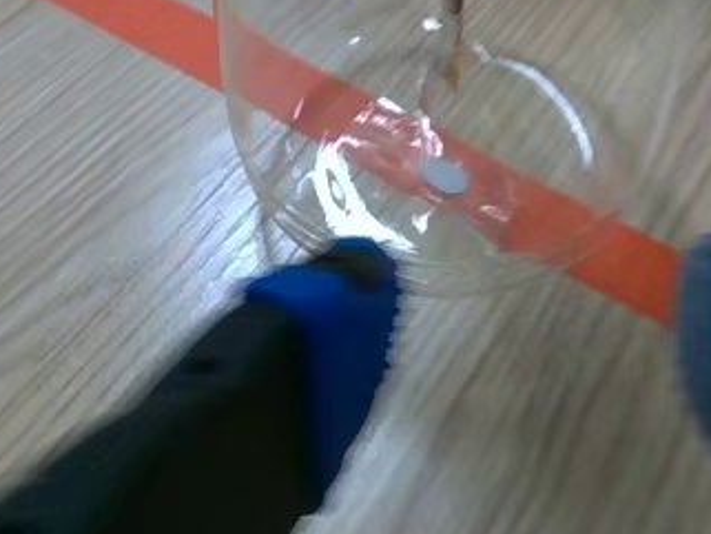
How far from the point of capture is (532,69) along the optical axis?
22.7cm

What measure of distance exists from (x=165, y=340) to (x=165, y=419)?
98 mm

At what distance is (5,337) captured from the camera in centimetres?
19.2

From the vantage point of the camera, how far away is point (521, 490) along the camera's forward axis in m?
0.169

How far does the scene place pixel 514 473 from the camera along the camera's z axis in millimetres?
171

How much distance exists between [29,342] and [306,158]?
0.240 feet

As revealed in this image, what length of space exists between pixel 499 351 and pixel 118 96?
117 millimetres

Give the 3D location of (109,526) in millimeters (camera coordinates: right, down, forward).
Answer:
(-21, 23, 81)

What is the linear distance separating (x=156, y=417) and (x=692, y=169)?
0.526ft

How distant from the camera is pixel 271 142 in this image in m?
0.217

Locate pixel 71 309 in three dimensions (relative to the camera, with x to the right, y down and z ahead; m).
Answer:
(-0.060, 0.009, 0.195)

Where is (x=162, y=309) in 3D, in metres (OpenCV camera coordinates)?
(-0.041, 0.009, 0.194)

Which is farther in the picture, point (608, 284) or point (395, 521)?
point (608, 284)

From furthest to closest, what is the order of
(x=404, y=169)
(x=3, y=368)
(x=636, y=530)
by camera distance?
(x=404, y=169) → (x=3, y=368) → (x=636, y=530)

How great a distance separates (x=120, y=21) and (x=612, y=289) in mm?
149

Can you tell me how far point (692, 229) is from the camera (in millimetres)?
200

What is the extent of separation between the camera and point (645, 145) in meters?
0.213

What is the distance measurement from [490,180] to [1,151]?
0.385ft

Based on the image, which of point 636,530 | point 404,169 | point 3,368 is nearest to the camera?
point 636,530

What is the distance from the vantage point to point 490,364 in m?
0.183

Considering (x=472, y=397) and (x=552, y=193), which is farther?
(x=552, y=193)

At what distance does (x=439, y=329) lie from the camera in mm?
188

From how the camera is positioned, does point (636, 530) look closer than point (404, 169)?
Yes
